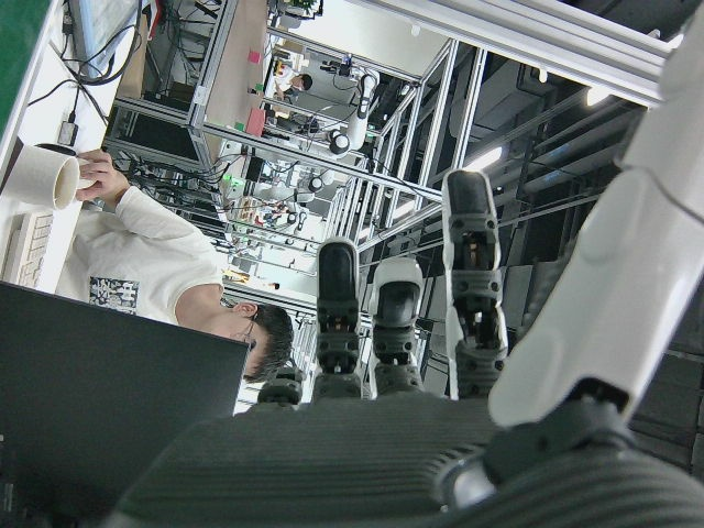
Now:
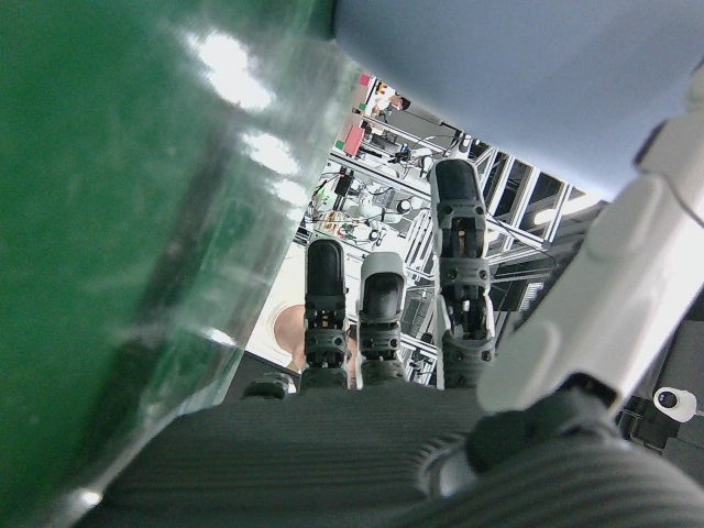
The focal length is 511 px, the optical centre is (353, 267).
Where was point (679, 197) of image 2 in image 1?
moved
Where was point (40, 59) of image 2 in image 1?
out of view
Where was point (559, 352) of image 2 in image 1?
moved
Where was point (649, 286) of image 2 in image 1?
moved
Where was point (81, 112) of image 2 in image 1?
out of view
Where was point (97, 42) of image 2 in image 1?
out of view
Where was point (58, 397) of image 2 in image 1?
out of view
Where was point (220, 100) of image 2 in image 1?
out of view
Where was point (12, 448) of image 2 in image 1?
out of view
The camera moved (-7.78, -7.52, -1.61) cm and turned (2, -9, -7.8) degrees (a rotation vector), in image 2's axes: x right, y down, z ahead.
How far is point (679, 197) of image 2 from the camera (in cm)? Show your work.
Same point in image 1: it moved, so can't triangulate
Depth by eye ≈ 8.3 cm
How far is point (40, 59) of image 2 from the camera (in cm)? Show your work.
Same point in image 1: out of view, so can't triangulate
Depth by eye ≈ 4.3 cm
